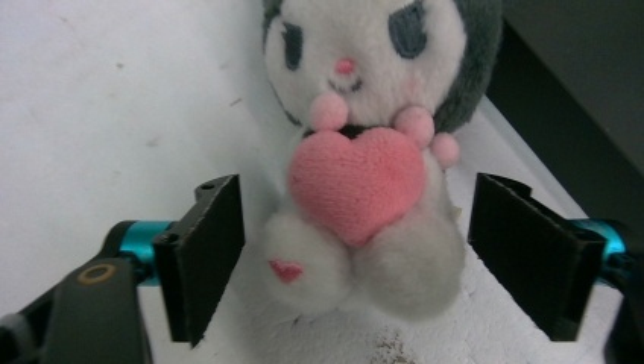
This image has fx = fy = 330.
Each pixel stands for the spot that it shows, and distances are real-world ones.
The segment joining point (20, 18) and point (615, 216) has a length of 0.224 m.
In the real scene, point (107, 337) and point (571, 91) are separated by 0.127 m, point to point.
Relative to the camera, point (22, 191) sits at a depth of 0.113 m.
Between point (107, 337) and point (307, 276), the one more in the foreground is point (107, 337).
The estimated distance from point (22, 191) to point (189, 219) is 0.087 m.
